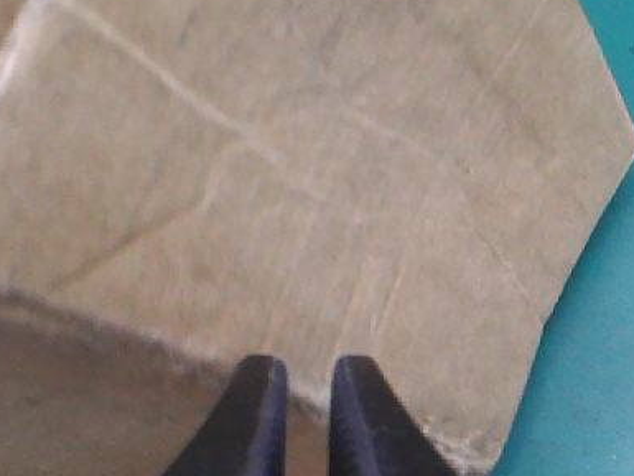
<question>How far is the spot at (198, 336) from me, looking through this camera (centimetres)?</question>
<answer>12.6 centimetres</answer>
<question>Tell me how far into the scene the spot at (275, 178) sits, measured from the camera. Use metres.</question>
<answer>0.132 metres</answer>
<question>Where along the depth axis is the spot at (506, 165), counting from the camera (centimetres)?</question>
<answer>18.4 centimetres</answer>
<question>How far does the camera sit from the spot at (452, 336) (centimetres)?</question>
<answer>18.9 centimetres</answer>
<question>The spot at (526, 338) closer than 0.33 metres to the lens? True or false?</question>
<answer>true</answer>
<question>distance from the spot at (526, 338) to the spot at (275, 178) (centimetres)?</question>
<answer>11.2 centimetres</answer>
